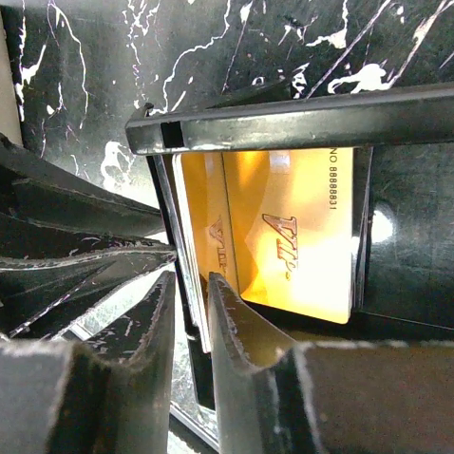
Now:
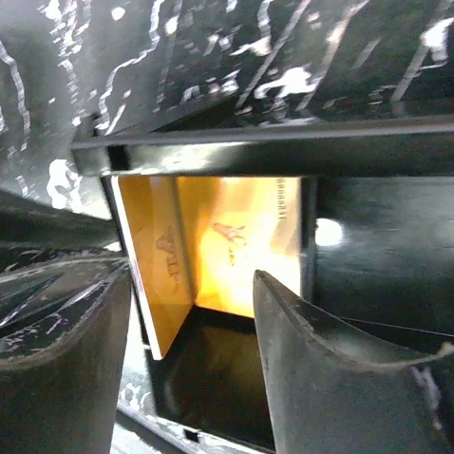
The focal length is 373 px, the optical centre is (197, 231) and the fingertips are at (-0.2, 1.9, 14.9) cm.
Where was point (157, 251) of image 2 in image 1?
[209, 238]
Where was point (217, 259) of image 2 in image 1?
[264, 252]
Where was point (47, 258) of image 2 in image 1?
[105, 246]
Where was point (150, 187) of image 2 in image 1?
[204, 174]
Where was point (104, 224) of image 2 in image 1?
[154, 213]
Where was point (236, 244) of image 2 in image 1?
[284, 236]
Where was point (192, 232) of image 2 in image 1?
[241, 222]
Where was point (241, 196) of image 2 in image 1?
[291, 185]
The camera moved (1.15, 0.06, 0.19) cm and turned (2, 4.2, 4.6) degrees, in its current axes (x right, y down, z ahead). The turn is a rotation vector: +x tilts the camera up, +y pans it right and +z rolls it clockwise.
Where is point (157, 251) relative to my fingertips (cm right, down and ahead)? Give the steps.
In image 1: (209, 238)
Lens distortion: small
Corrected for the turn = (209, 238) rotated by (-2, -4.2, -4.6) degrees = (183, 251)
Parallax in x = 183 - 157 = 26 px
Pixels from centre = 183 - 197 = -14 px
Depth = (focal length · move right - pixels from centre · move ahead) / parallax = (373 · 1.15 - (-14) · 0.19) / 26 = (428.95 - (-2.66)) / 26 = 431.61 / 26 = 16.6 cm
Right of the camera = (x - centre x) · depth / focal length = (157 - 197) · 16.6 / 373 = -1.8 cm
Down from the camera = (y - centre y) · depth / focal length = (251 - 231) · 16.6 / 373 = 0.9 cm
Offset = (right, down, depth) - fingertips = (-1.8, 0.9, 16.6) - (-0.2, 1.9, 14.9) = (-1.6, -1.0, 1.7) cm
Is that point where the fingertips would close? no
